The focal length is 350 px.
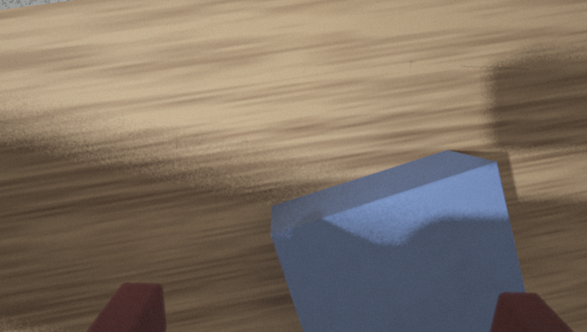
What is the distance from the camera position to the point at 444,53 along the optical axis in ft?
0.666

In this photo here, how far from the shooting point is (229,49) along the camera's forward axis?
197 millimetres

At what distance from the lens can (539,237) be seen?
0.224 metres

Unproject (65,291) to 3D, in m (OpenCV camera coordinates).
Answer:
(-0.134, 0.073, 0.214)

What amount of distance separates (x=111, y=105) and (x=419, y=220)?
0.570 ft

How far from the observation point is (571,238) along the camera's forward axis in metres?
0.226

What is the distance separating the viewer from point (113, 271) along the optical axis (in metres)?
0.213

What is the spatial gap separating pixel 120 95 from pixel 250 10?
3.39 inches

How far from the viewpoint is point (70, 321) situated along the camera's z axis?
0.217 meters

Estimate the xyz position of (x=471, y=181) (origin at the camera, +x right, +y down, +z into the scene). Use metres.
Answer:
(0.084, 0.007, 0.163)

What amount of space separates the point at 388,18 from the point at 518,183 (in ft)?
0.428

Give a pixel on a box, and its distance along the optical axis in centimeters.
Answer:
(401, 259), 16.7 centimeters

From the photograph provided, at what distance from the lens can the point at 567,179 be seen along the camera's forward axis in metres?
0.219

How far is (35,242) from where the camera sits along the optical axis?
0.208 m

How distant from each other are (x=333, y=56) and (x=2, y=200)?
0.203 m
